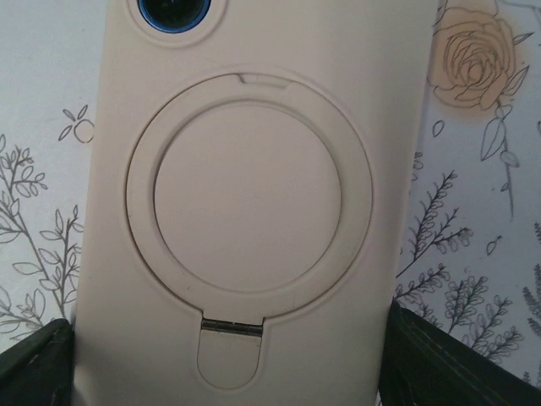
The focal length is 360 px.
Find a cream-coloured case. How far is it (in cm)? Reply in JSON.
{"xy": [260, 106], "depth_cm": 9.5}
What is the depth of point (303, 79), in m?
0.094
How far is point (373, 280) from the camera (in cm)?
9.7
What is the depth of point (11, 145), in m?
0.094
